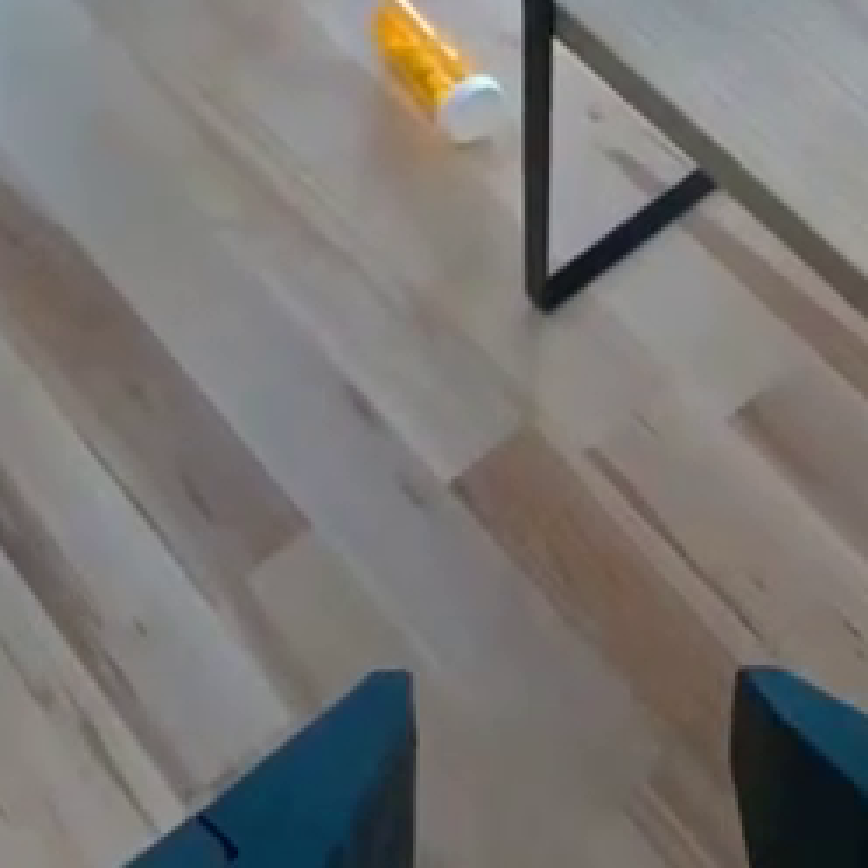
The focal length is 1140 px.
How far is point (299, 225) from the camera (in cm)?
43.6
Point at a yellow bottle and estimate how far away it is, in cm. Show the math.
Position in the image: (456, 96)
Edges: (378, 6), (494, 132)
Size in the image = √((494 - 378)² + (132 - 6)²) = 171 px
True size ≈ 7.0 cm
Depth = focal length × true size / size in the image = 1140 × 7.0 / 171 = 46.7 cm
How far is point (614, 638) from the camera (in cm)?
37.5
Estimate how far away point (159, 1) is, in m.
0.48
